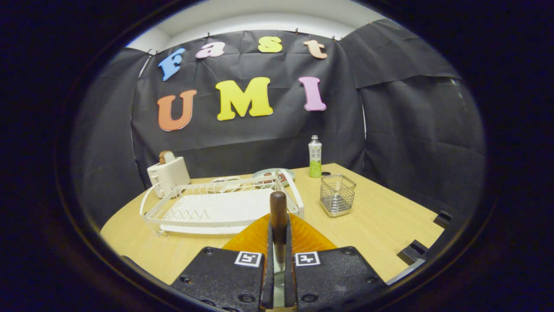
Point to a white toaster.

(168, 175)

What distance separates the amber ribbed plate at (253, 238) from the camera (cm)?

9.0 cm

How far into the scene is the green-labelled bottle, counting from the camera (cm)?

60.4 cm

please estimate depth for the point at (353, 180)
Give it in cm.

53.9 cm

